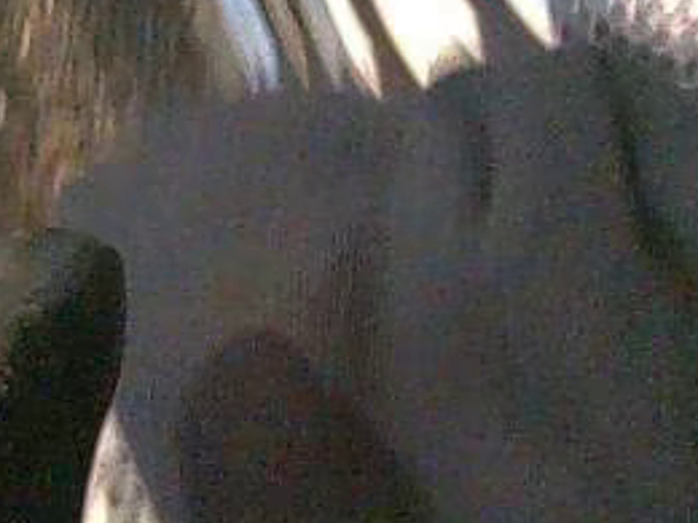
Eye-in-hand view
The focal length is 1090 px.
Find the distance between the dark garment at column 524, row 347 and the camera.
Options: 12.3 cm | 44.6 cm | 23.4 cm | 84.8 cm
12.3 cm
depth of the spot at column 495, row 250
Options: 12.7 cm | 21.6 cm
12.7 cm
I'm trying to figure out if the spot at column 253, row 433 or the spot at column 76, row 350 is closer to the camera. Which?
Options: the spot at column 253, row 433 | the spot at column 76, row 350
the spot at column 76, row 350
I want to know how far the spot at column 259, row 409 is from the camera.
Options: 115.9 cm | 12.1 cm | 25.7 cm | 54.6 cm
12.1 cm
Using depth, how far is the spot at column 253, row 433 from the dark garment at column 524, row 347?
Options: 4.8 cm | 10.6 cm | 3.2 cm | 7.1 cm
3.2 cm
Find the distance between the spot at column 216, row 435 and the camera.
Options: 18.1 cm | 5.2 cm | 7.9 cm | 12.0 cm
12.0 cm
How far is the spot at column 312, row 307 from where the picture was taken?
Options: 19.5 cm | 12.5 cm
12.5 cm
